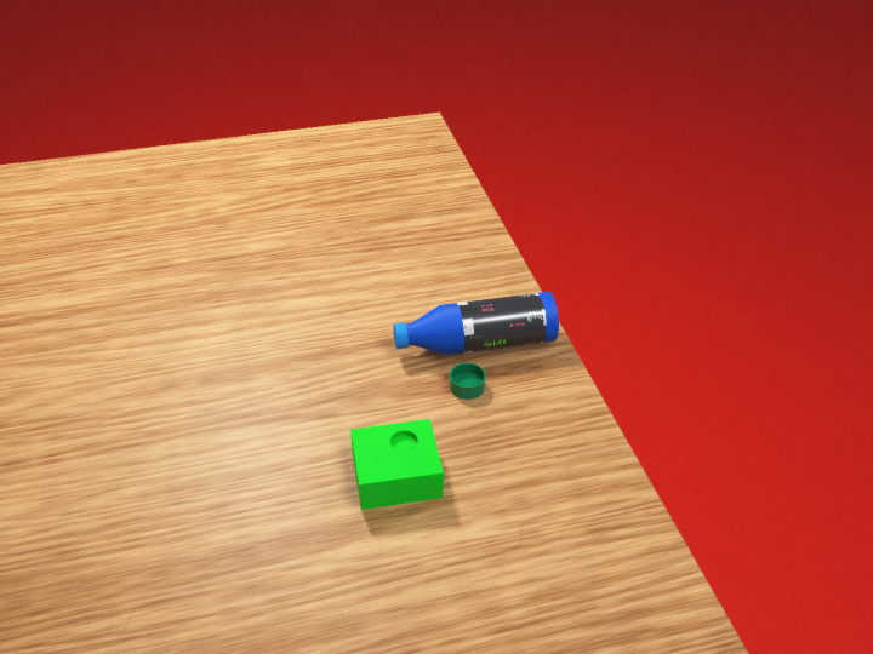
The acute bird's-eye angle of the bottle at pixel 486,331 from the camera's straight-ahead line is 79°.
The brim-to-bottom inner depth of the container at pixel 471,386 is 1.4 centimeters.
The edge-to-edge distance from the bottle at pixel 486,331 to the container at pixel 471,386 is 1.9 centimeters.
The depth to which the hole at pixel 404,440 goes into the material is 0.8 centimeters.
